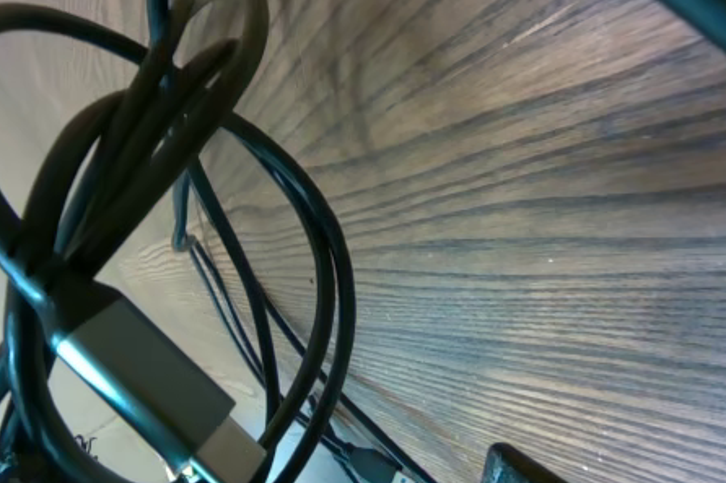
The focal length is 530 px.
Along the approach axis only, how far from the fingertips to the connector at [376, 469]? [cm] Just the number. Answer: 15.9
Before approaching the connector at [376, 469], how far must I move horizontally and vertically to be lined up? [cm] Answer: right 4.9 / down 15.8
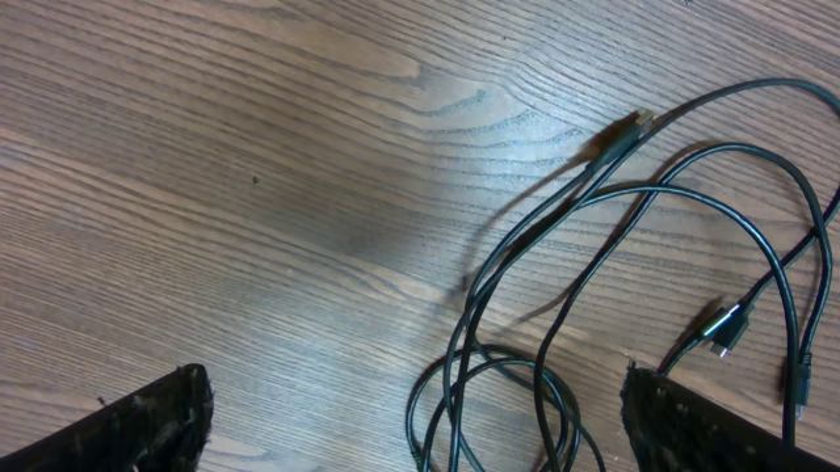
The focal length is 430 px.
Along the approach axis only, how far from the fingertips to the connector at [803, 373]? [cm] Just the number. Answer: 15.5
